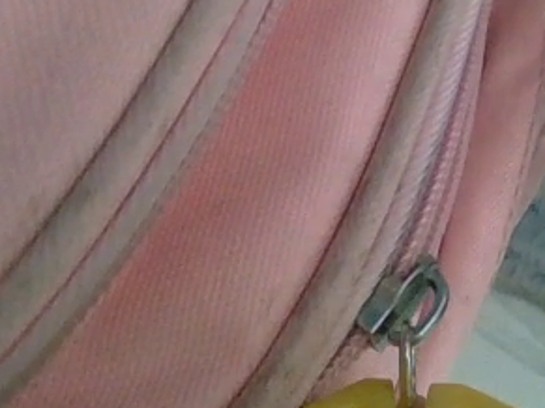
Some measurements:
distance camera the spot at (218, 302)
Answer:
7.7 centimeters
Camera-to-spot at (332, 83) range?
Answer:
7.8 centimeters
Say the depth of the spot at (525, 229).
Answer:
25.1 centimeters
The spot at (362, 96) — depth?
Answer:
7.8 centimeters
